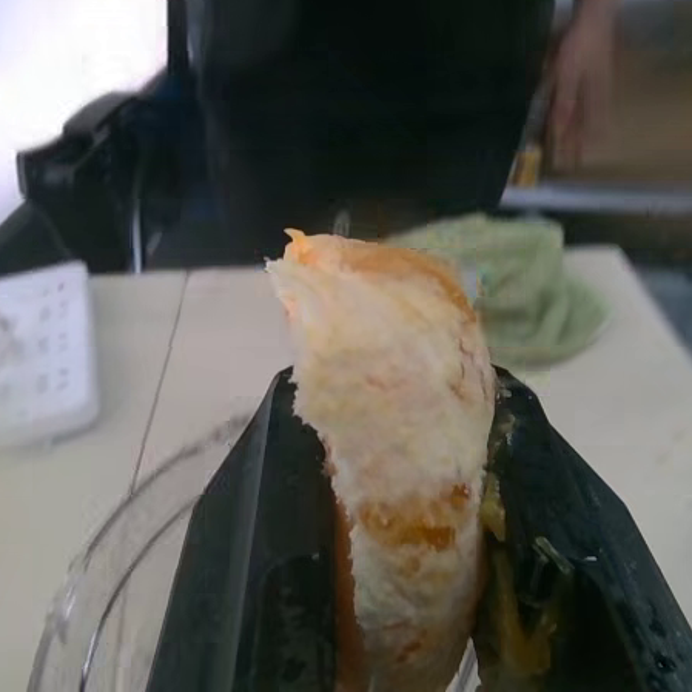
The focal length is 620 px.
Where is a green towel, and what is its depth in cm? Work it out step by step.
Pixel: (541, 315)
Edge pixels: (460, 219), (578, 352)
Size in the image = √((578 - 460)² + (352 - 219)²) = 178 px
Actual size ≈ 13.8 cm
Depth = focal length · actual size / size in the image = 620 · 13.8 / 178 = 48.1 cm
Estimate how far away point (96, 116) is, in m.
1.031
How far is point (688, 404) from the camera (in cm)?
40.1
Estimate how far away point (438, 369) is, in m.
0.063
